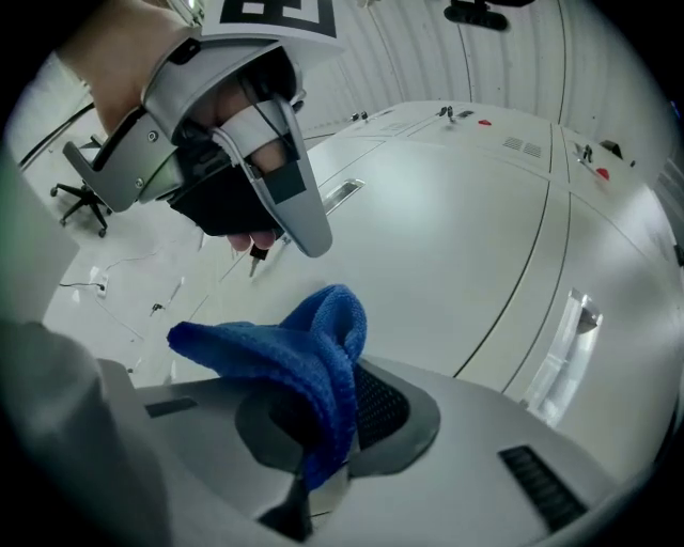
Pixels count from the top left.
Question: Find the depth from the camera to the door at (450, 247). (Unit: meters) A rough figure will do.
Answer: Depth: 0.12 meters.

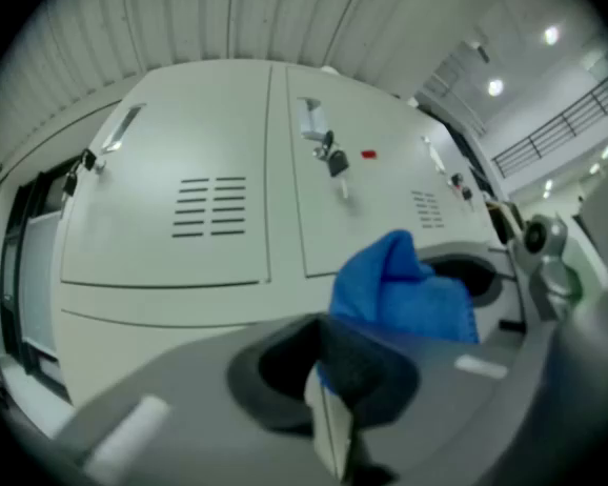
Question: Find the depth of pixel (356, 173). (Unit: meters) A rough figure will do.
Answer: Depth: 0.18 meters.

